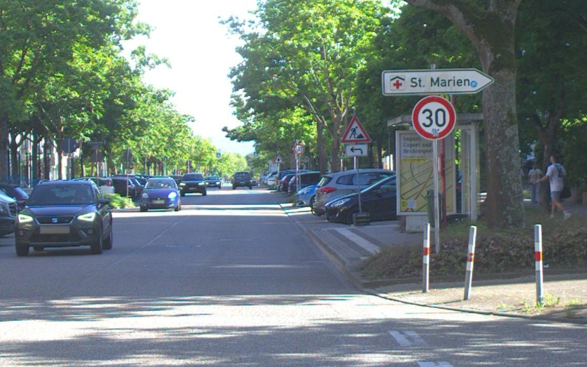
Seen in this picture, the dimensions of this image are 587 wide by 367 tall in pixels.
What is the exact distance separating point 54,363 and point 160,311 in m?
5.71

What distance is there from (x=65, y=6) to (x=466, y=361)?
5406 centimetres

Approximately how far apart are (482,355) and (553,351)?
2.52 feet

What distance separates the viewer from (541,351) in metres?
15.0

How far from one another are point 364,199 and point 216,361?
114ft

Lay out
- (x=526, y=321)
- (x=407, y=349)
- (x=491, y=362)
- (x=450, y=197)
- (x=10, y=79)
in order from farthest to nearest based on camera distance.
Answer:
(x=10, y=79) → (x=450, y=197) → (x=526, y=321) → (x=407, y=349) → (x=491, y=362)

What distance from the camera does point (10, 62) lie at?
71.2 metres

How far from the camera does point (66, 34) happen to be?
65784mm

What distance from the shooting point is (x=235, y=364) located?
14075 mm

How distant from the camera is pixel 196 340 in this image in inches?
637

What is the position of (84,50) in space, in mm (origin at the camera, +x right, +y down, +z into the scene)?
(-8031, -5080, 68597)

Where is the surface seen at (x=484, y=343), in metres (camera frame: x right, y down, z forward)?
(1.67, 1.39, 15.64)

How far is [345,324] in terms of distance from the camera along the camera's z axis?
58.2ft

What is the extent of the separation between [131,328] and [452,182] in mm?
22652

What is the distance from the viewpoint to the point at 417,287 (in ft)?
76.6

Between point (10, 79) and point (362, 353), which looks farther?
point (10, 79)

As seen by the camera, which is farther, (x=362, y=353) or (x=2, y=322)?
(x=2, y=322)

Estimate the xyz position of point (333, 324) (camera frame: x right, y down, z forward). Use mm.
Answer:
(398, 1393, 17773)

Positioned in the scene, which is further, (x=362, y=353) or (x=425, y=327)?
(x=425, y=327)

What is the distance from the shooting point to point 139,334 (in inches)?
667

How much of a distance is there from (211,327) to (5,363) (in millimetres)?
3647

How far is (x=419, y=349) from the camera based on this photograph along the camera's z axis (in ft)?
49.6

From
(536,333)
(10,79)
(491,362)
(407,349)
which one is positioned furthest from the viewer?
(10,79)
